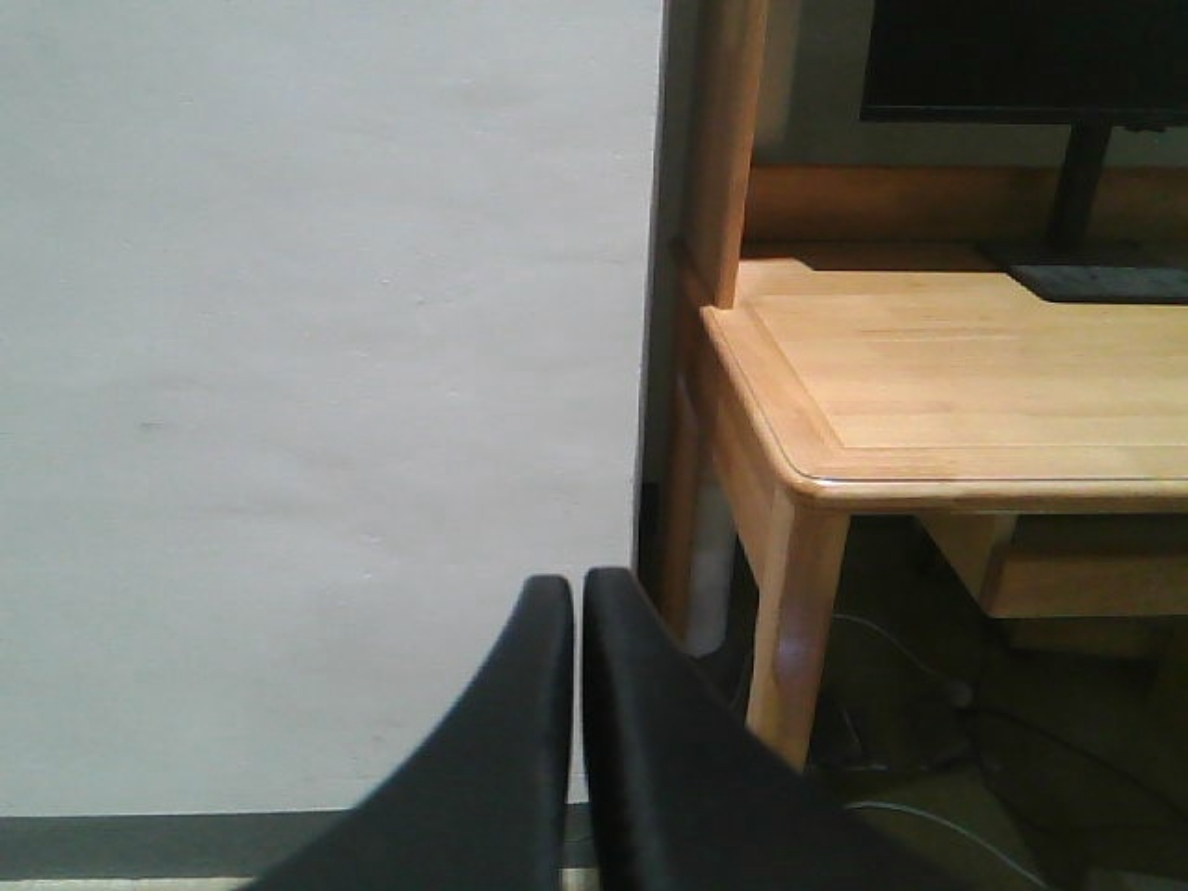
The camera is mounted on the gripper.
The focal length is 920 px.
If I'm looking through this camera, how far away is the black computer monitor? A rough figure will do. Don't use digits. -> eighty centimetres
